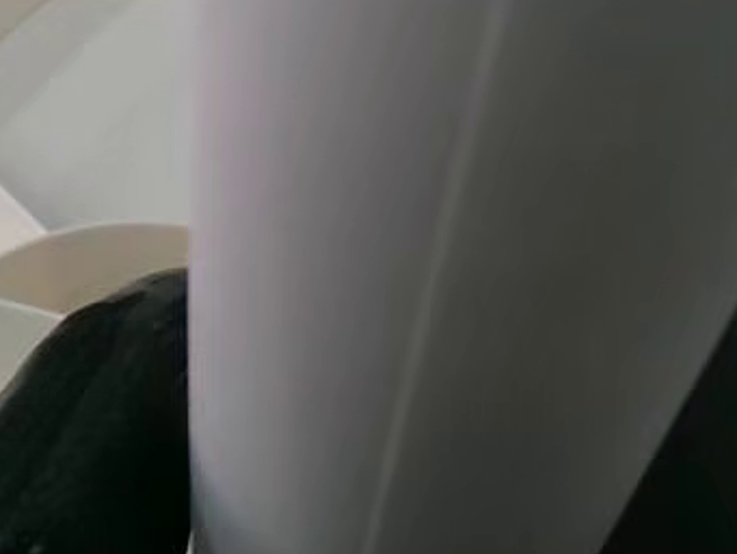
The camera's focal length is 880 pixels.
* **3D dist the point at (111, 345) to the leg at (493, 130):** 3.8 centimetres
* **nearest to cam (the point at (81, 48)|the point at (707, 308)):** the point at (707, 308)
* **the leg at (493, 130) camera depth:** 4.8 centimetres
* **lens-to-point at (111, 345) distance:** 7.1 centimetres
